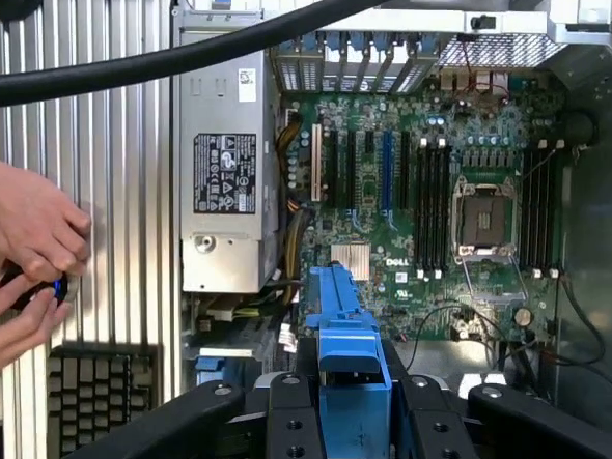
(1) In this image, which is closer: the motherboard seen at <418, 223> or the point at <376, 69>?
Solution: The point at <376, 69>.
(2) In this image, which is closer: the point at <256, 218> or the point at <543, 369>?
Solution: The point at <256, 218>.
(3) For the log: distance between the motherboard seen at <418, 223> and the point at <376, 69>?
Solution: 17.8 centimeters.
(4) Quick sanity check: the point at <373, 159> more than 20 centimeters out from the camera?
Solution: Yes.
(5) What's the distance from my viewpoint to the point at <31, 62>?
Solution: 49.7 centimeters.
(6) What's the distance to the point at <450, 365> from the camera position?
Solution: 49.5 centimeters.
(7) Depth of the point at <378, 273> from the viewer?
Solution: 48.1 centimeters.
